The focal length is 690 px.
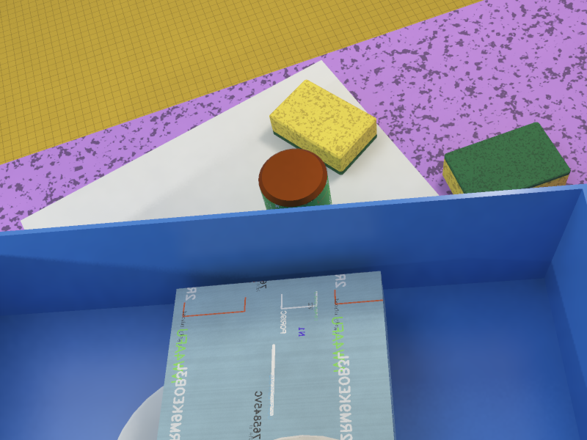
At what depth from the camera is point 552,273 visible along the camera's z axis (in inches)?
26.02

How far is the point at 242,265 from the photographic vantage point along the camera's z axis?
0.658 meters

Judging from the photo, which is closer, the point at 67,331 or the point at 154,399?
the point at 154,399

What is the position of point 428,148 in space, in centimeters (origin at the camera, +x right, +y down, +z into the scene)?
(15.5, -8.2, 79.5)

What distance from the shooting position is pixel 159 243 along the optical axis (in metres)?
0.618

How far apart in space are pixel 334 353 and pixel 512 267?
20.6 centimetres

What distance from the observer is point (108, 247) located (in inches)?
24.51

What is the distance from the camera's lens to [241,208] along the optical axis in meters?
0.786

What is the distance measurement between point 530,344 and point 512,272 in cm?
7.1

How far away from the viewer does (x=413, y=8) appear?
181.3 cm

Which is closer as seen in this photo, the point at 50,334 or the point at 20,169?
the point at 50,334

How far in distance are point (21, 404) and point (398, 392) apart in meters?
0.376

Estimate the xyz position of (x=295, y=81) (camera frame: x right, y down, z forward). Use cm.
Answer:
(0.2, -17.5, 87.1)

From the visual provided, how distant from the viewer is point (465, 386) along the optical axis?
651 mm

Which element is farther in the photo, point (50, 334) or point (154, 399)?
point (50, 334)

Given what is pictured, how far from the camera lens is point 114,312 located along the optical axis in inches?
29.00

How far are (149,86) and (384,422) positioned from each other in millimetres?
1415

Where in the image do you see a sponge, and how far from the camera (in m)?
(506,163), 0.726 m
